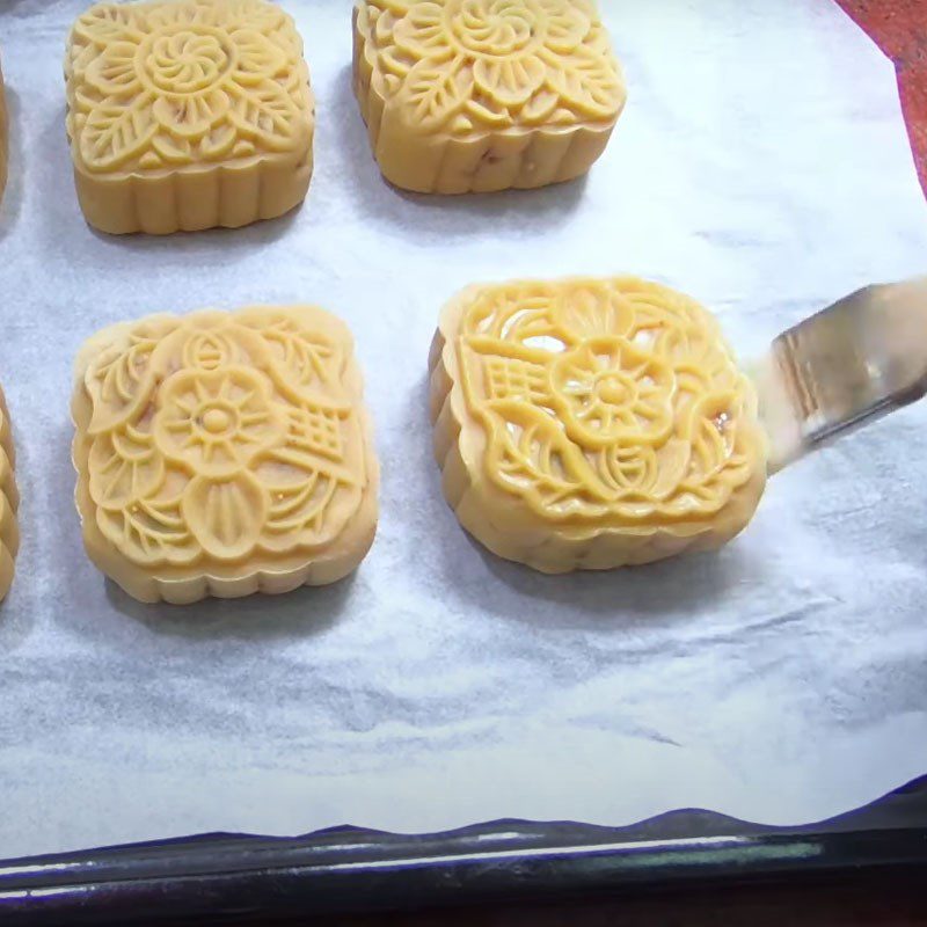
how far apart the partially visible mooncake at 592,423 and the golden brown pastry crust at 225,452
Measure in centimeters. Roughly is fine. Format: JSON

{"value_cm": 7}

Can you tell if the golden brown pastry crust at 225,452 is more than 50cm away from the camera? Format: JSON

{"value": false}

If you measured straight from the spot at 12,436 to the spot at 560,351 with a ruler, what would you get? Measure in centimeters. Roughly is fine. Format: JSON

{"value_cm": 11}

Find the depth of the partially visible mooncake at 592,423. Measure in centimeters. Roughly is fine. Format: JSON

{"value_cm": 37}

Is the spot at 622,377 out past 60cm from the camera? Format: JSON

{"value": false}

